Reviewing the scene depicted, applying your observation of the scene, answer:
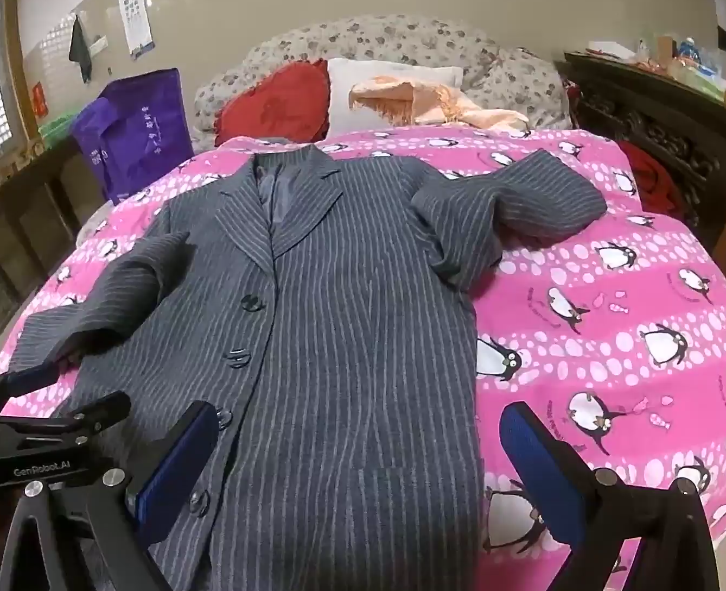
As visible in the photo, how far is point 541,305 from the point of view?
31.2 centimetres

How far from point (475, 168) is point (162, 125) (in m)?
0.777

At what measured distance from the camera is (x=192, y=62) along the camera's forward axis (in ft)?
3.479

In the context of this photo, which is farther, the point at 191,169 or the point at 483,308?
the point at 191,169

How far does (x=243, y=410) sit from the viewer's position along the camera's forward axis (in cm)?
23.4

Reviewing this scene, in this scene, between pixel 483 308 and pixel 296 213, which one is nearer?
pixel 483 308

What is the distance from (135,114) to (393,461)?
929 mm

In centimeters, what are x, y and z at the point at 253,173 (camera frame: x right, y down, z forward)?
(-16.2, -18.4, 46.1)

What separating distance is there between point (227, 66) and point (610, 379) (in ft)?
4.764

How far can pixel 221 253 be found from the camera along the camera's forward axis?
15.52 inches

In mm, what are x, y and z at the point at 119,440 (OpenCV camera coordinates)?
(-209, 123, 212)

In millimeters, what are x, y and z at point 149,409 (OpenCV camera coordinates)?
(-184, 97, 235)

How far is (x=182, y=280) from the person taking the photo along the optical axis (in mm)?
366

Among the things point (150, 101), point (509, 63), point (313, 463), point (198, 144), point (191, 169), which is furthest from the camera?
point (198, 144)

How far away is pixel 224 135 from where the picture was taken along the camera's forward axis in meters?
0.935

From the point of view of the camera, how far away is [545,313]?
305 millimetres

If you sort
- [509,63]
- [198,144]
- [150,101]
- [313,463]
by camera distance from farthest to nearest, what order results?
[198,144]
[509,63]
[150,101]
[313,463]

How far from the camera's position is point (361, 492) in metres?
0.188

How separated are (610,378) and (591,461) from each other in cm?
8.0

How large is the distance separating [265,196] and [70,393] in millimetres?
367

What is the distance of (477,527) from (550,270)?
0.284 m

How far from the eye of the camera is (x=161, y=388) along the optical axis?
0.254 m

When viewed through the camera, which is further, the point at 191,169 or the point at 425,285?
the point at 191,169
